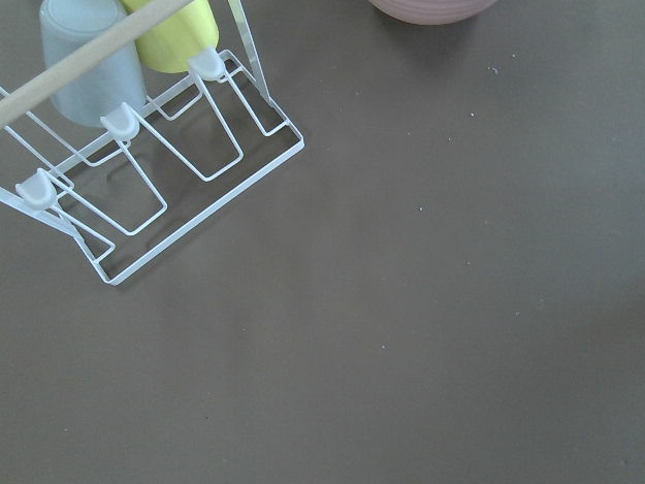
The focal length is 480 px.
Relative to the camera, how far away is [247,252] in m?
0.45

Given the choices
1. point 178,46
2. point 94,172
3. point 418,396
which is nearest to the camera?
point 178,46

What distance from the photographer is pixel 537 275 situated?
42.9 cm

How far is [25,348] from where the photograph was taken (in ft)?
1.42

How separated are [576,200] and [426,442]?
25.7cm

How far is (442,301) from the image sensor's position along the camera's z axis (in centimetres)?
42.7

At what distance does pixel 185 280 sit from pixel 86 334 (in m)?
0.10

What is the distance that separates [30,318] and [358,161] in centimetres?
33.8

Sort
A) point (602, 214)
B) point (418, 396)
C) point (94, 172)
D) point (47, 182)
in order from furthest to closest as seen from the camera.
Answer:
point (94, 172)
point (602, 214)
point (418, 396)
point (47, 182)

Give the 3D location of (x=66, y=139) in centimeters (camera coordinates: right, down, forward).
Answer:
(-25.7, -10.3, 48.3)

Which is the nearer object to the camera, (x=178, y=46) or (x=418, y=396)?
(x=178, y=46)

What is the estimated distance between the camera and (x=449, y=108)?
47.3 centimetres

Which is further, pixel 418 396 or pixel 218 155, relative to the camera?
pixel 218 155

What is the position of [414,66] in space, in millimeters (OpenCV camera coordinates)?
(93, -177, 486)

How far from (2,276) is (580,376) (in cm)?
52.9

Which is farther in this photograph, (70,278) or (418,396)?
(70,278)

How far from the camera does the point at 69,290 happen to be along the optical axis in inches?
17.48

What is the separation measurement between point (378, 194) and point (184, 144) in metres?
0.20

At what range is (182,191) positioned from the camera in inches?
18.22

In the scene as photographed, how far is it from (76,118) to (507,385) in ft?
1.36

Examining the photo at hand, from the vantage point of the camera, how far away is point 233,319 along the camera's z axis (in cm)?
43.1

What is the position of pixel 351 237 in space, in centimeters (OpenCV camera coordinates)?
(2.7, -0.4, 44.5)

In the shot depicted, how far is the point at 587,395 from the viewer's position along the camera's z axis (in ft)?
1.32
